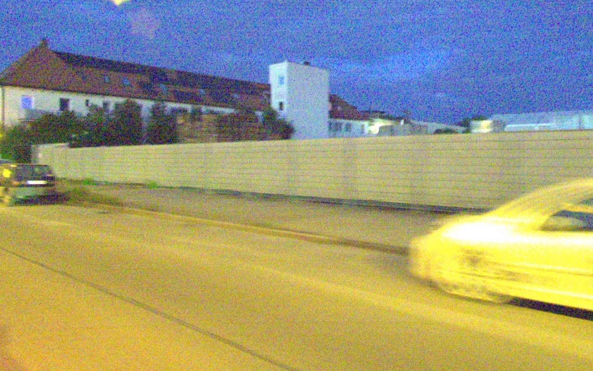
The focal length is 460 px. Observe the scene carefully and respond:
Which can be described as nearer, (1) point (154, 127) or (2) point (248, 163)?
(2) point (248, 163)

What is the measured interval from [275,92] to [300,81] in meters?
3.74

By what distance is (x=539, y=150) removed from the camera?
33.8 ft

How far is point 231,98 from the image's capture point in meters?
60.0

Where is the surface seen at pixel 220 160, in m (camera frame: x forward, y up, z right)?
(19.04, 0.98, -3.05)

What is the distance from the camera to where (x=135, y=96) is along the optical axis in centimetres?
4976

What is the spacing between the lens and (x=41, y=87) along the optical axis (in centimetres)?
4332

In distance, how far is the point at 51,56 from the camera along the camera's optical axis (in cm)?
4595

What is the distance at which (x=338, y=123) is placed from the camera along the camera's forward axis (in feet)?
237

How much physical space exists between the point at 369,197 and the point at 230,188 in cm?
679

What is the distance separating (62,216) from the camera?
47.4 ft

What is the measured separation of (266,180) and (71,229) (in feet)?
23.4

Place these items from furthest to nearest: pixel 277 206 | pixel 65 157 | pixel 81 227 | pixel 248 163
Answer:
1. pixel 65 157
2. pixel 248 163
3. pixel 277 206
4. pixel 81 227

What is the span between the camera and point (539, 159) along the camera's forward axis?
10330mm

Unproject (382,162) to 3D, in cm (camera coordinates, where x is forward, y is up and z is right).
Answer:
(1340, 66, 254)

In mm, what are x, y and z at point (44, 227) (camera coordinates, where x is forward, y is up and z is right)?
(11718, -952, -6002)

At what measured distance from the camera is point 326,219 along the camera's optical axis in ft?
38.6

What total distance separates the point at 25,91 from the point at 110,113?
7543 mm

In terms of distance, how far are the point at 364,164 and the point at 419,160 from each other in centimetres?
189

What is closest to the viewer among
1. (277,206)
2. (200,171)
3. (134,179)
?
(277,206)

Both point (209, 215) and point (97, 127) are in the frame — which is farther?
point (97, 127)

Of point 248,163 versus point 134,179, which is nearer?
point 248,163

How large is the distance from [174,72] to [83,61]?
10.7 metres
